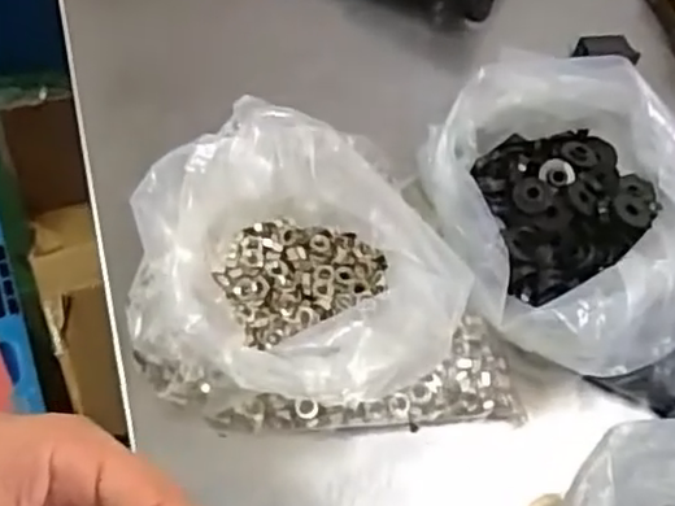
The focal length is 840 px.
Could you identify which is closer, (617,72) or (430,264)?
(430,264)

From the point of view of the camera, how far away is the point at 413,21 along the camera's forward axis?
52.4 cm

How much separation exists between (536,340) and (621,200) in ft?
0.327

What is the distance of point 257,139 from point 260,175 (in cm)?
1.5

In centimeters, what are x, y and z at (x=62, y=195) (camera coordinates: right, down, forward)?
(-35.1, -7.4, 107.8)

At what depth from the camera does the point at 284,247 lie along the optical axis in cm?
39.3

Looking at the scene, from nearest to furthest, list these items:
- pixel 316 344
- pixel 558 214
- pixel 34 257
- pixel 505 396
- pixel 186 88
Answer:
pixel 316 344, pixel 505 396, pixel 558 214, pixel 186 88, pixel 34 257

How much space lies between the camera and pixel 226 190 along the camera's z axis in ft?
1.168

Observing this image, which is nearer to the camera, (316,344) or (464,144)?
(316,344)

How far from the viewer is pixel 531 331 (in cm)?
35.2

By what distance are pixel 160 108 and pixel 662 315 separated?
280 mm

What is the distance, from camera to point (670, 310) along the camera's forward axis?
0.361 meters

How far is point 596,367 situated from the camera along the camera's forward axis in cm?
35.9

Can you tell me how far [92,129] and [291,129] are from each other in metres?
0.146

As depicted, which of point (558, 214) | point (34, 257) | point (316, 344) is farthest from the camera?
point (34, 257)

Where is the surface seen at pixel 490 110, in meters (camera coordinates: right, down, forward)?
(0.072, -0.067, 0.398)

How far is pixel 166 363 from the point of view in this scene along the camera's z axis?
0.359 m

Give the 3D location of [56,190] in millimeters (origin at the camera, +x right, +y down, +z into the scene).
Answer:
(-358, -80, 1077)

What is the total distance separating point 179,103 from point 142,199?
0.135 metres

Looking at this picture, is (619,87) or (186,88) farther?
(186,88)

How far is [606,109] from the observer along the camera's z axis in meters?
0.394

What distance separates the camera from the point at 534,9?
1.847ft

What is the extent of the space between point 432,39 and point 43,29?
0.996m
